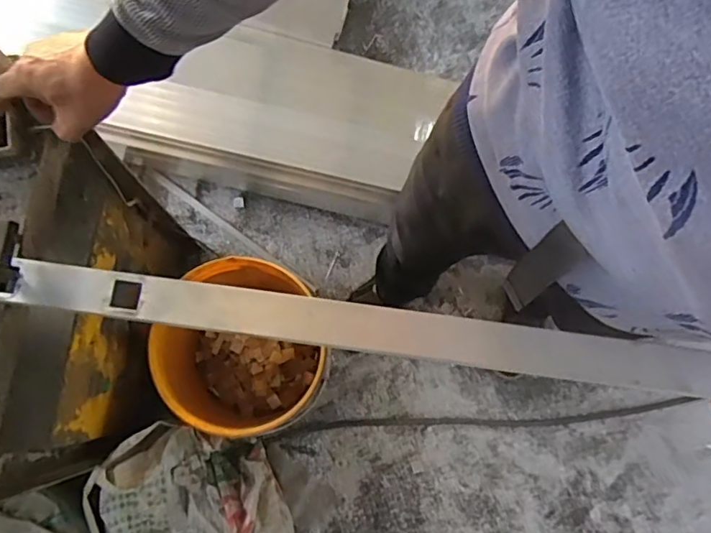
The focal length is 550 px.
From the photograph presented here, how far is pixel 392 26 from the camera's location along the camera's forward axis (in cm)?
141.9

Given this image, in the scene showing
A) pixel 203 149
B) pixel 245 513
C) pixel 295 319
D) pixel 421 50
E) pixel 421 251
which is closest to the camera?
pixel 295 319

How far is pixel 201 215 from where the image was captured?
1301 millimetres

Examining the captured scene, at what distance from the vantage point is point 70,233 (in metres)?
0.741

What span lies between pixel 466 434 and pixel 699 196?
3.501 ft

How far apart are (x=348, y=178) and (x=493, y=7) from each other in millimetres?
724

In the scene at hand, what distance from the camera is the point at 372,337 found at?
1.639 feet

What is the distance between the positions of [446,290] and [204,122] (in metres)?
0.647

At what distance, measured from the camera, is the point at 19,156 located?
0.557 meters

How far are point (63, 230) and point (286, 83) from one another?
0.616 metres

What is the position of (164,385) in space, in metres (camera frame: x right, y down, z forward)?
(-0.314, 0.195, 0.894)

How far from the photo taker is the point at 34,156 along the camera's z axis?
571 millimetres

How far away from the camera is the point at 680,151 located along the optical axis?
9.20 inches

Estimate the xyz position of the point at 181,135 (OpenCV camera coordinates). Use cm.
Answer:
(-33.4, -25.2, 104.7)

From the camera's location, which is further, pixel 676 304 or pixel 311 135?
pixel 311 135

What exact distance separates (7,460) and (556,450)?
104.4 cm

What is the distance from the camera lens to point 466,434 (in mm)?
1228

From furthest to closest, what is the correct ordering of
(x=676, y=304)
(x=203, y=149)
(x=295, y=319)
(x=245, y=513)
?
(x=203, y=149) → (x=245, y=513) → (x=295, y=319) → (x=676, y=304)

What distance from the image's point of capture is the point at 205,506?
95.9 centimetres

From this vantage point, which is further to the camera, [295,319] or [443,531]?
[443,531]

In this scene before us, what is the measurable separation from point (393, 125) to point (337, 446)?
707 mm

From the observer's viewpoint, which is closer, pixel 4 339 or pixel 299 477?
pixel 4 339

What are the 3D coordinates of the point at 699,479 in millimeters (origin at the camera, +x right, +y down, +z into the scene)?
(738, 458, 1222)
